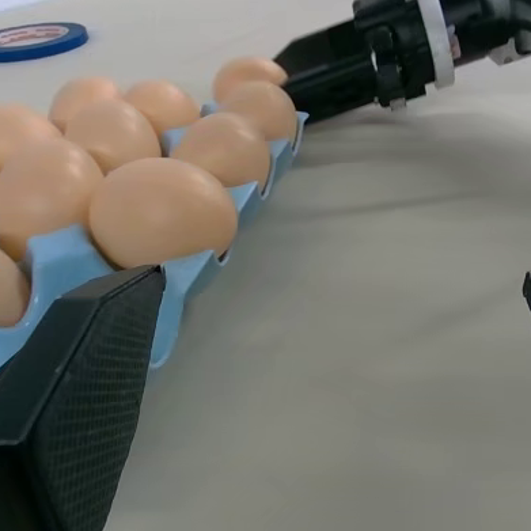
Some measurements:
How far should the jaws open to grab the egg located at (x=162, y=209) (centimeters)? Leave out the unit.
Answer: 5.0
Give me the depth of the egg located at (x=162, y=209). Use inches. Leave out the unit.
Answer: 7.1
